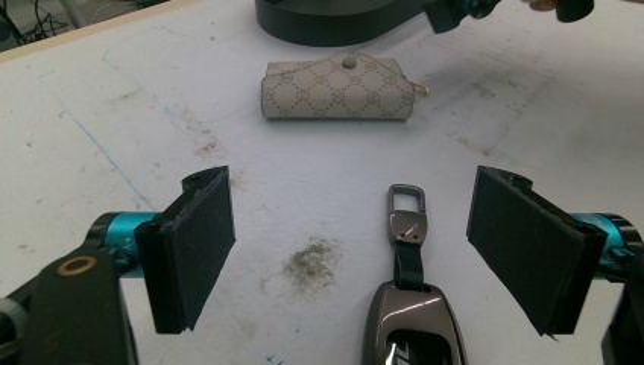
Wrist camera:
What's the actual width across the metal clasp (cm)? Best guess: 1.9 centimeters.
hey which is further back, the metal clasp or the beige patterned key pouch The beige patterned key pouch.
